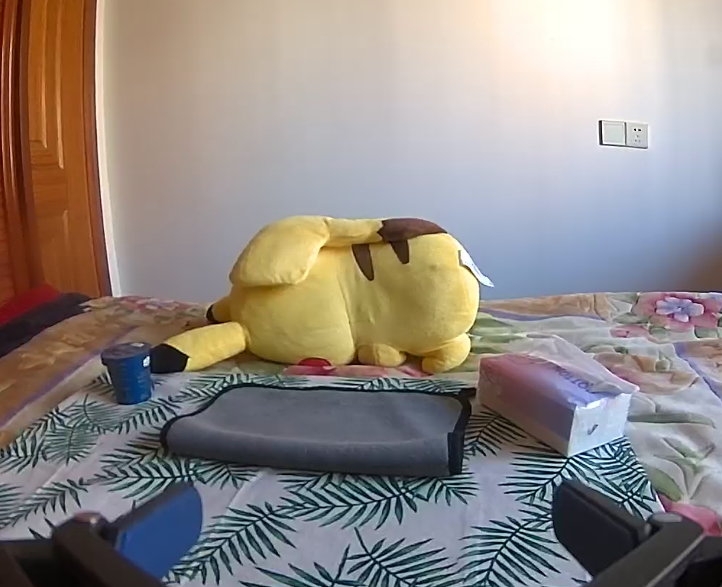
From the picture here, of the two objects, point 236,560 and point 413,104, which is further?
point 413,104

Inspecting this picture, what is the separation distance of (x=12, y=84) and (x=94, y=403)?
75.0 centimetres

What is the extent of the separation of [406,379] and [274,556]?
0.356 meters

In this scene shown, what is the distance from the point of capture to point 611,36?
151.1cm

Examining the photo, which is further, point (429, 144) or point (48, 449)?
point (429, 144)

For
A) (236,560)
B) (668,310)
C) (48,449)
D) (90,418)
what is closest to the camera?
(236,560)

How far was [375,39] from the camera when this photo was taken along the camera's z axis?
1679mm

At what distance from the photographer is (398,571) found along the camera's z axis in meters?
0.331

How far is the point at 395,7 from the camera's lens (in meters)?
1.640

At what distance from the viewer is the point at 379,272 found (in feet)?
2.594

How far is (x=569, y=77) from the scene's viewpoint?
157.9 cm

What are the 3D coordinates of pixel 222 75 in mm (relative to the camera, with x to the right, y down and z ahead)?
(-501, -805, 1802)

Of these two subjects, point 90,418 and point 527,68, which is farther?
point 527,68

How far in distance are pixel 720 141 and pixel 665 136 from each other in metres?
0.216

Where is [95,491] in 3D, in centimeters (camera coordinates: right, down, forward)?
(-24.2, 17.1, 41.5)

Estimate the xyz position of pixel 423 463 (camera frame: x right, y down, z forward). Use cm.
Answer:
(5.4, 14.6, 44.5)

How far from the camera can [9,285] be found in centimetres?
94.4

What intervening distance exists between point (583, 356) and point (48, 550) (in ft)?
1.710

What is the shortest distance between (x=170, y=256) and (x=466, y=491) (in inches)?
71.54

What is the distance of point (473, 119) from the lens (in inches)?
66.06

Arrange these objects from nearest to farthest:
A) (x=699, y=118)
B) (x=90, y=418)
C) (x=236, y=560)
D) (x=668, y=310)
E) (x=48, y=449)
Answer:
1. (x=236, y=560)
2. (x=48, y=449)
3. (x=90, y=418)
4. (x=668, y=310)
5. (x=699, y=118)

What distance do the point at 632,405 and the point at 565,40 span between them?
1413 mm

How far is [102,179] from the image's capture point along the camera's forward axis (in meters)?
1.950
